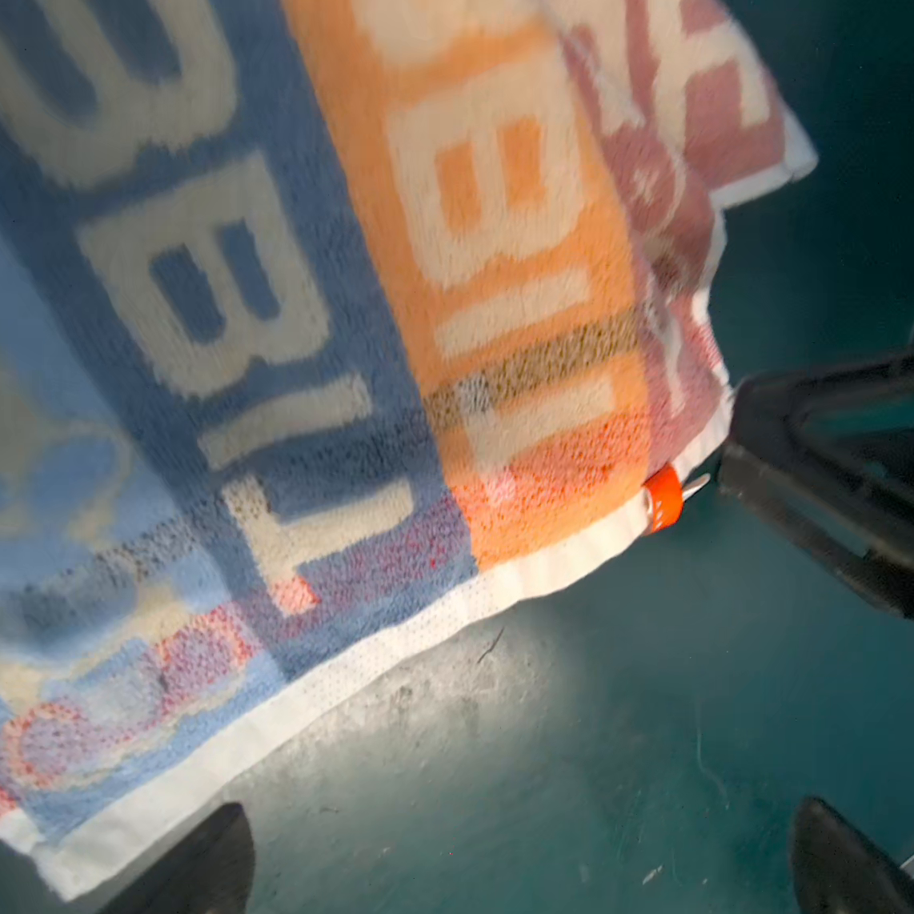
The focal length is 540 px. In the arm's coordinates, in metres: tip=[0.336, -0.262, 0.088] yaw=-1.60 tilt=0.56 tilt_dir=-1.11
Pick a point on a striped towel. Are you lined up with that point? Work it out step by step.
Striped towel: at (244, 363)
Where the gripper would land: (401, 632)
Offset right in the picture ≈ -0.033 m
Offset up in the picture ≈ 0.069 m
Picture right, in the arm's axes = (cos(yaw), sin(yaw)) = (cos(-1.60), sin(-1.60)) = (-0.029, -1.000)
Picture up, in the arm's axes = (-sin(yaw), cos(yaw)) = (1.000, -0.029)
Move = offset right × picture right + offset up × picture up = -0.033 × (-0.029, -1.000) + 0.069 × (1.000, -0.029) = (0.070, 0.031) m
Target = tip + move = (0.336, -0.262) + (0.070, 0.031) = (0.406, -0.231) m
Distance to move = √(0.070² + 0.031²) = 0.077 m
Lined up (within 0.02 m)? 0.077 ≥ 0.02, so no
